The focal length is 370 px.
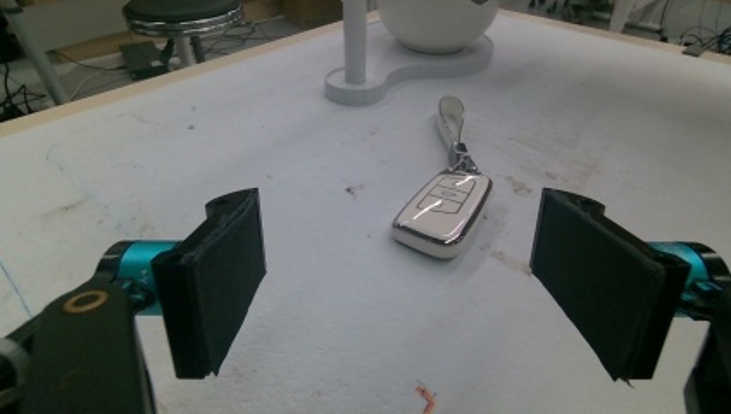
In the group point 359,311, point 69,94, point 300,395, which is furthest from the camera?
point 69,94

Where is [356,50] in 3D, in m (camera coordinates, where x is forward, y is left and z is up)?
(0.330, 0.007, 0.137)

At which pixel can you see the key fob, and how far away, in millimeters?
[442,213], 206 millimeters

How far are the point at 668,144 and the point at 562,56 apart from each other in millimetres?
201

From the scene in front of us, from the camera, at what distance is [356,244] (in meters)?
0.21

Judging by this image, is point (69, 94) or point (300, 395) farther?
point (69, 94)

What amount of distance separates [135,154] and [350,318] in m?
0.21

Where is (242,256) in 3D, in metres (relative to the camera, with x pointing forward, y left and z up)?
(0.088, 0.029, -0.012)

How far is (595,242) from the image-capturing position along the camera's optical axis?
0.268 ft

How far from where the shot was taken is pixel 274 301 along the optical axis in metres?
0.18

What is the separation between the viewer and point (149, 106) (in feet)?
1.09

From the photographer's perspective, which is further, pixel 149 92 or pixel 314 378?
pixel 149 92

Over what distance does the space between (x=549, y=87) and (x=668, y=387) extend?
1.016 ft

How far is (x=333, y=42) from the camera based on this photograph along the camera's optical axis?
470mm

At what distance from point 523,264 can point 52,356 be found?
0.20 metres

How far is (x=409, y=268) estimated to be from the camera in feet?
0.66

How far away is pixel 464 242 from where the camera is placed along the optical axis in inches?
7.89

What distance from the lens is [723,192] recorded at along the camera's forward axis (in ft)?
0.85
